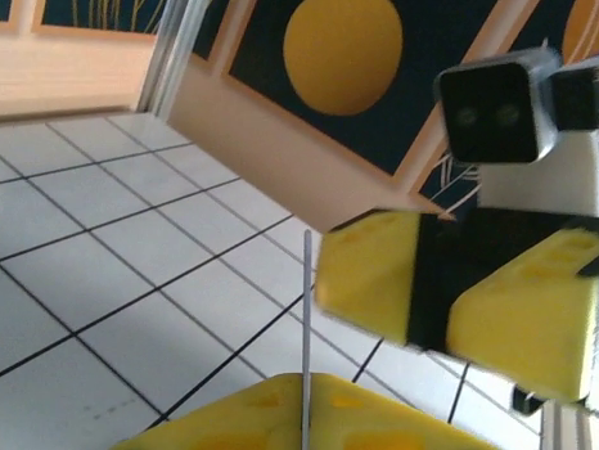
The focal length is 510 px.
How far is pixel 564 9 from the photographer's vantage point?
0.589 metres

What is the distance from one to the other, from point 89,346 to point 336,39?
1.723 ft

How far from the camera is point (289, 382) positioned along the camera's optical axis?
0.286 ft

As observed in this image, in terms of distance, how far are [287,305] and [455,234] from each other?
1.162ft

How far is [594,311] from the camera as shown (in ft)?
0.440

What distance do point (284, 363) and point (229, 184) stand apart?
0.324 m

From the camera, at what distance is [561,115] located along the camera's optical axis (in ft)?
0.626

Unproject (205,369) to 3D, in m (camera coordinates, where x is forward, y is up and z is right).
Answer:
(0.436, -0.124, -0.081)

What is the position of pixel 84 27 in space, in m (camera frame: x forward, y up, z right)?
(0.664, 0.263, -0.288)

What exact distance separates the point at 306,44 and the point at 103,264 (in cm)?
43.9

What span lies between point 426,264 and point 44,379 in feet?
0.961

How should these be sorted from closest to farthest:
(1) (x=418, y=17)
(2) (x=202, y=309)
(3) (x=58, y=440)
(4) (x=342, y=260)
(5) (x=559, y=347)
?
(5) (x=559, y=347), (4) (x=342, y=260), (3) (x=58, y=440), (2) (x=202, y=309), (1) (x=418, y=17)

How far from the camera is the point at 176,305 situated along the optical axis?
48.4 centimetres

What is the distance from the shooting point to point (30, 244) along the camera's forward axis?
0.462 metres

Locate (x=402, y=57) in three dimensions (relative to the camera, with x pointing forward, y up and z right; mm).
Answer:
(682, 226, 139)

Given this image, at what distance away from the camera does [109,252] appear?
502 mm

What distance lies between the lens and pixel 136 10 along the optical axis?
72.7 centimetres

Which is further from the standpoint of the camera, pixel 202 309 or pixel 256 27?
pixel 256 27

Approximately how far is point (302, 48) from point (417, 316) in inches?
23.67

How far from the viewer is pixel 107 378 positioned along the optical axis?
38.6cm

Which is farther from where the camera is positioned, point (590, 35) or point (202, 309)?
point (590, 35)

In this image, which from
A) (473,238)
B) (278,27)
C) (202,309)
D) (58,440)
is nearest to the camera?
(473,238)
